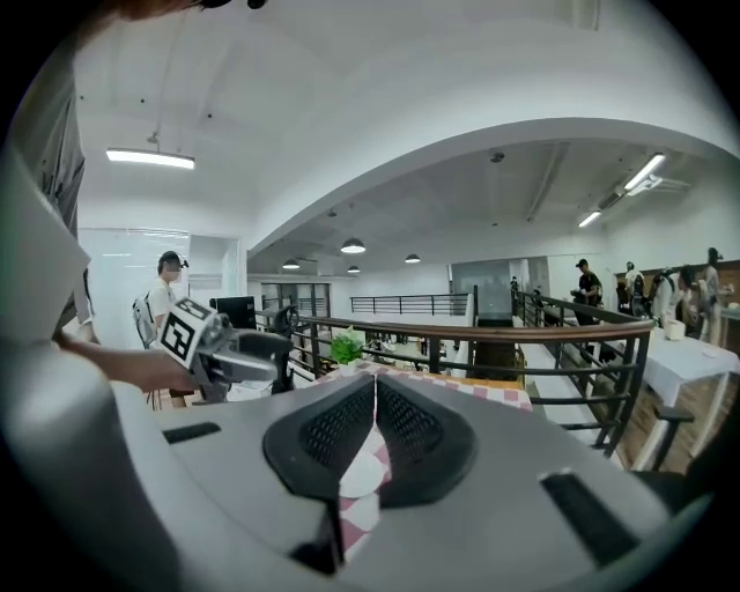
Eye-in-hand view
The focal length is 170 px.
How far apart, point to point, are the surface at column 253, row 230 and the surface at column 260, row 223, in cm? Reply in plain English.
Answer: A straight line from the surface at column 253, row 230 to the surface at column 260, row 223 would be 36.5 cm long.
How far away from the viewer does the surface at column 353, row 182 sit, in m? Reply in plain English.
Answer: The camera is separated from the surface at column 353, row 182 by 1.299 m.
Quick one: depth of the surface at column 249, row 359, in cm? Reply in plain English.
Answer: The camera is separated from the surface at column 249, row 359 by 19.5 cm.
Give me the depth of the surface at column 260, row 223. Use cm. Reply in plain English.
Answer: From the viewpoint of this photo, the surface at column 260, row 223 is 253.8 cm away.
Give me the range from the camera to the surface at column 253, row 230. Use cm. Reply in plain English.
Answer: Measured from the camera, the surface at column 253, row 230 is 274.3 cm away.
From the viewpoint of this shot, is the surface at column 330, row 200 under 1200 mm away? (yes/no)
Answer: no
